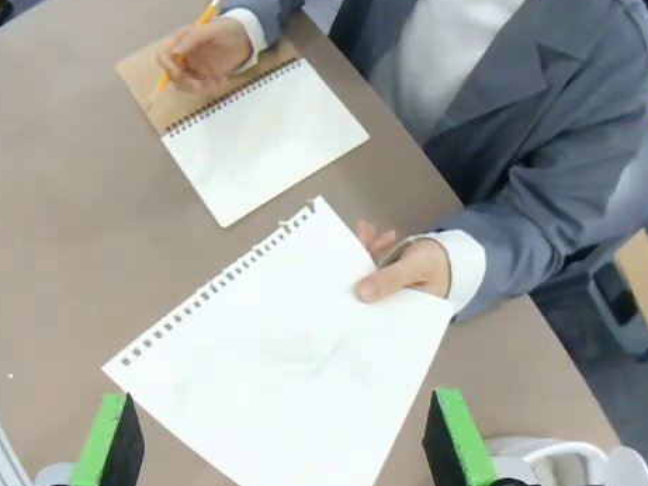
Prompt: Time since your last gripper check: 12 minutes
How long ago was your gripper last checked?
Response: 12 minutes ago

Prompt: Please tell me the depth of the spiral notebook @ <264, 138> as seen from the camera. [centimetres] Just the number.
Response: 59.6

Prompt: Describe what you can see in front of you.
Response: A person in a grey jacket sits at a brownish-grey table, holding a loose sheet of white paper with punched holes along one edge. Their other hand holds a yellow pencil over an open spiral notebook. Two green-and-black gripper fingers are at the bottom of the view, with a white, rounded object partly visible at the bottom right.

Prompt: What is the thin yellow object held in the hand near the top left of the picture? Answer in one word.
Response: Pencil

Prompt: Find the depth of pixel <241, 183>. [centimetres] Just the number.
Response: 57.7

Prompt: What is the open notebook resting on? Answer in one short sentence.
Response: The notebook is resting on a brownish-grey table.

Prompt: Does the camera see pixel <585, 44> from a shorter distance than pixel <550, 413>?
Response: yes

